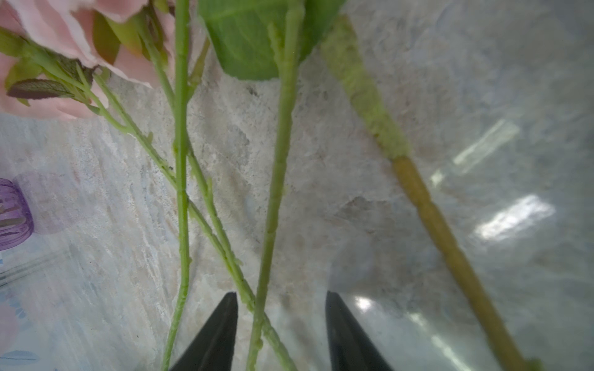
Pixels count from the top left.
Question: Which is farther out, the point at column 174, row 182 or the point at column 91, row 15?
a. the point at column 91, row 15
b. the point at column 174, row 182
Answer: b. the point at column 174, row 182

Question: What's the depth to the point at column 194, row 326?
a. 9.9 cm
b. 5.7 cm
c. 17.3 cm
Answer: c. 17.3 cm

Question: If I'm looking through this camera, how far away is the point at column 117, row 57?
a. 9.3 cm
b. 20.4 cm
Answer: a. 9.3 cm

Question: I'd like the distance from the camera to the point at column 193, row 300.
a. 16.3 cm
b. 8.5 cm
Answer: a. 16.3 cm

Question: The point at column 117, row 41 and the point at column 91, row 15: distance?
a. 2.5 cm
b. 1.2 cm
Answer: b. 1.2 cm

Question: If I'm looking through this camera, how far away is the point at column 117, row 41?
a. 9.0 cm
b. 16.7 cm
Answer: a. 9.0 cm

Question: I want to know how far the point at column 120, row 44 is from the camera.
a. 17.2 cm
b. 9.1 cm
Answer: b. 9.1 cm

